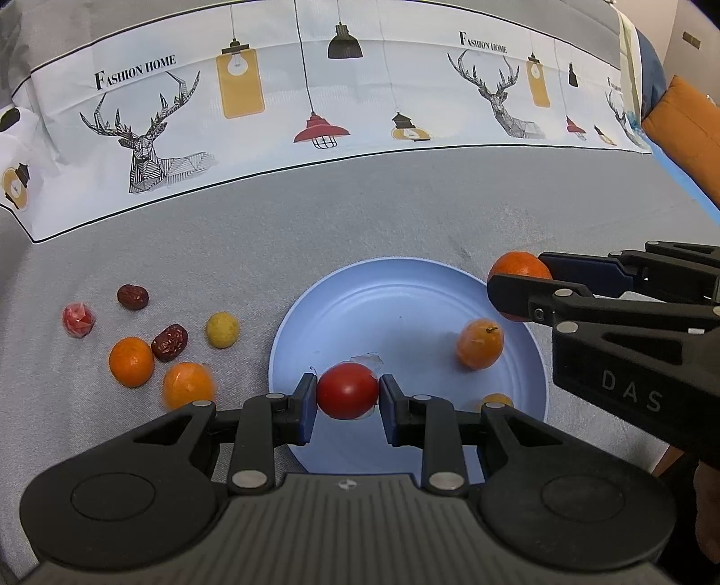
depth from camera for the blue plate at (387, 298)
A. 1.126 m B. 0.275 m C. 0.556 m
B
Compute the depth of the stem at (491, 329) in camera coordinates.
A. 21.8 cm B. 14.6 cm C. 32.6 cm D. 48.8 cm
A
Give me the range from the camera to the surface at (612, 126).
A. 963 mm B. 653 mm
B
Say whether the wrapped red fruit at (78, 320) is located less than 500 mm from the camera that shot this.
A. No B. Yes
B
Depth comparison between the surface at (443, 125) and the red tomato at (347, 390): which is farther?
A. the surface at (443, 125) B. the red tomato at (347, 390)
A
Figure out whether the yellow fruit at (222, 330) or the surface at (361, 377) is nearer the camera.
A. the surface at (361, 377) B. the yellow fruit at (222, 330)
A
